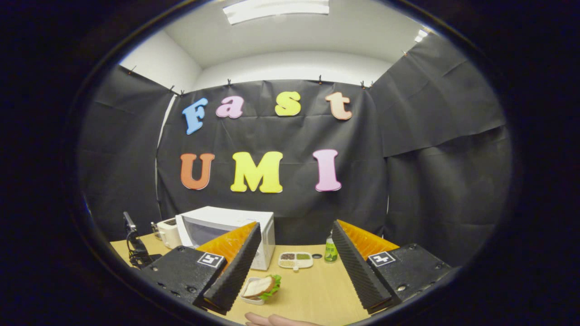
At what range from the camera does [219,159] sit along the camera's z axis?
95.1 centimetres

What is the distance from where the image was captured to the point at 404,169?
0.677 metres

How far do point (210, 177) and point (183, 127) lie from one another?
0.585 meters

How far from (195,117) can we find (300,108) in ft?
2.872

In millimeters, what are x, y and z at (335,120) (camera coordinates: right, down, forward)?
(326, -370, 969)

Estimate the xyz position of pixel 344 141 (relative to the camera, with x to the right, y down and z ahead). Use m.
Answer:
(0.360, -0.190, 0.921)

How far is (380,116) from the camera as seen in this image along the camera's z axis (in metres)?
0.882

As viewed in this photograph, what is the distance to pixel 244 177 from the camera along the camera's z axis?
938 mm

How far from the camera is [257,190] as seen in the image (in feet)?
3.029

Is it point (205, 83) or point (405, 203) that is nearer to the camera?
point (405, 203)

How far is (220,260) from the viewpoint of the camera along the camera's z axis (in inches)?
2.44

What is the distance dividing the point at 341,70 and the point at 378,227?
163.9 centimetres

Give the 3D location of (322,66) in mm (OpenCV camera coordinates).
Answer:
(327, -1170, 1141)

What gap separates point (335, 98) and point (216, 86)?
105.7 cm

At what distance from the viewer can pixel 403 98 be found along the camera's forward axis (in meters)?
0.611

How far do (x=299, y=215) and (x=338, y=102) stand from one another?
974 millimetres

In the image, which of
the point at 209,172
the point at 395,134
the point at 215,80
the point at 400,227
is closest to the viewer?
the point at 400,227

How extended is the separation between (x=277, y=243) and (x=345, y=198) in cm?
57.9

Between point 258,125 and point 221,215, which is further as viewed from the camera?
point 258,125

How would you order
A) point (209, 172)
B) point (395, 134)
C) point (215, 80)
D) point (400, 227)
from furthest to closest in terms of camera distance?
point (215, 80) → point (209, 172) → point (395, 134) → point (400, 227)

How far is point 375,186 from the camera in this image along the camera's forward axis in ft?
2.789

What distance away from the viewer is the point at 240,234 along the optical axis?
0.111 m

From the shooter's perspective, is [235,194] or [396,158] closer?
[396,158]
